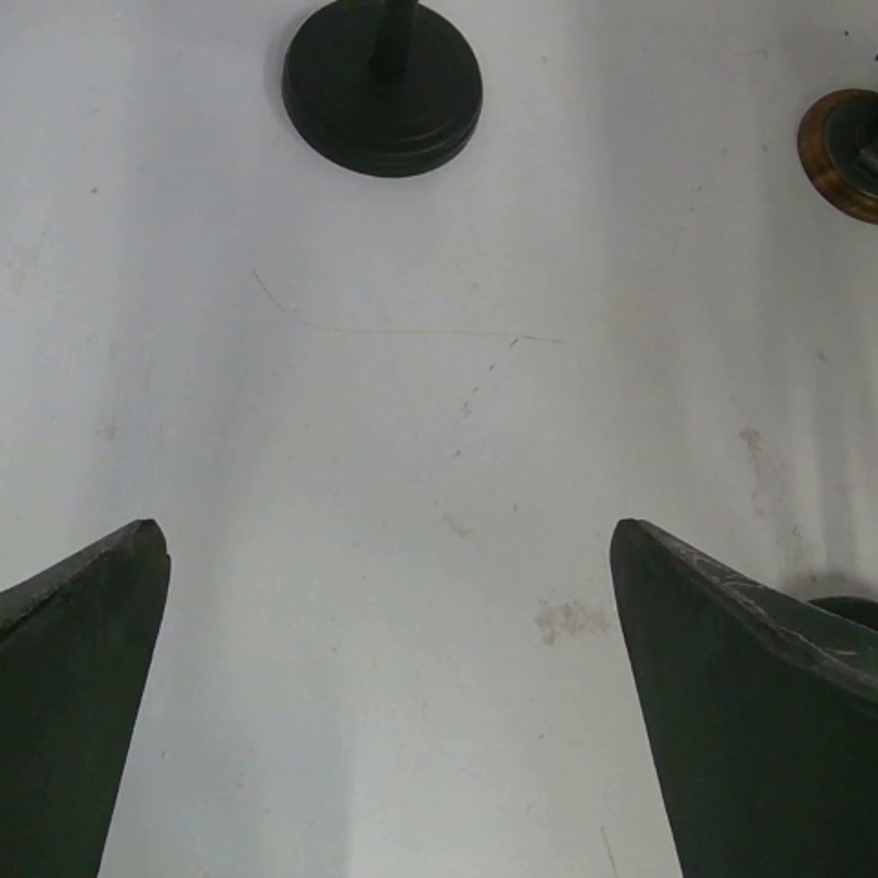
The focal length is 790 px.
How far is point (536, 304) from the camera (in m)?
0.42
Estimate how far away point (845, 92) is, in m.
0.49
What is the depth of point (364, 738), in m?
0.35
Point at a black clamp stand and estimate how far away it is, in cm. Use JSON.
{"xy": [379, 86], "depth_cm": 43.1}
